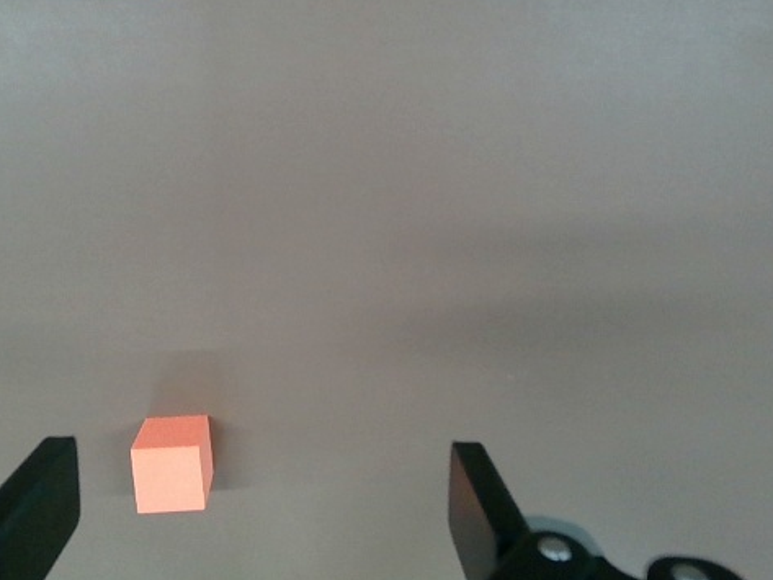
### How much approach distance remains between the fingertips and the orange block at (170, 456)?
0.369 metres

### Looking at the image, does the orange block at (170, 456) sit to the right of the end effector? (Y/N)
N

